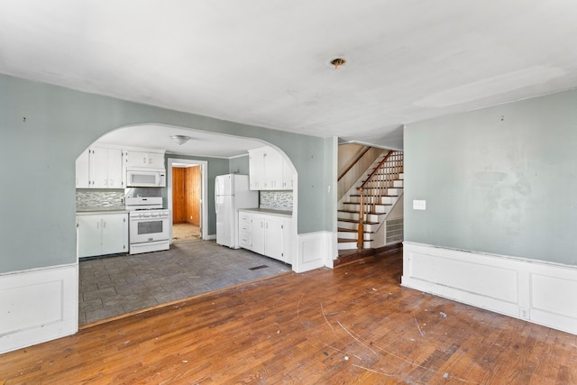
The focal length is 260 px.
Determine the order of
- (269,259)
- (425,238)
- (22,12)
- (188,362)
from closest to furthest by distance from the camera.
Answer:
(22,12) < (188,362) < (425,238) < (269,259)

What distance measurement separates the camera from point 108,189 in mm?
5926

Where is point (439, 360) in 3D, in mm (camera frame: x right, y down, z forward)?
(1241, 1378, 2156)

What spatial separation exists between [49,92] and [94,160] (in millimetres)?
3565

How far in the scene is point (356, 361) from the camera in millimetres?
2141

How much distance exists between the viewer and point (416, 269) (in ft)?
12.3

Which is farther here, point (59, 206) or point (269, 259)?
point (269, 259)

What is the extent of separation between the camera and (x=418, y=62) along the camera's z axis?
6.77 ft

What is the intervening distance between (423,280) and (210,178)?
5.79 m

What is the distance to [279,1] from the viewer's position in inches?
55.1

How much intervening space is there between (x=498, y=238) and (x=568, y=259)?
0.58m

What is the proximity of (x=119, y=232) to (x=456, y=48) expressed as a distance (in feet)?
20.6

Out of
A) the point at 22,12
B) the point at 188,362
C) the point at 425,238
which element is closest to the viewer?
the point at 22,12

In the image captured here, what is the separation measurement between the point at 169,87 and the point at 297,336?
271 centimetres

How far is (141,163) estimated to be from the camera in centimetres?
604

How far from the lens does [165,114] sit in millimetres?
3168

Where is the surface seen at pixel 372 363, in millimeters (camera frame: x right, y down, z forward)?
(677, 1375, 2105)

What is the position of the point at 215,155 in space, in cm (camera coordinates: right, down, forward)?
(-203, -103, 733)

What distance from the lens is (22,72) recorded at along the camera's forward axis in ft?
7.37

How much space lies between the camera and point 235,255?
5.54m

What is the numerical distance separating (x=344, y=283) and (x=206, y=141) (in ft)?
12.3

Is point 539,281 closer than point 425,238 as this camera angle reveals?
Yes
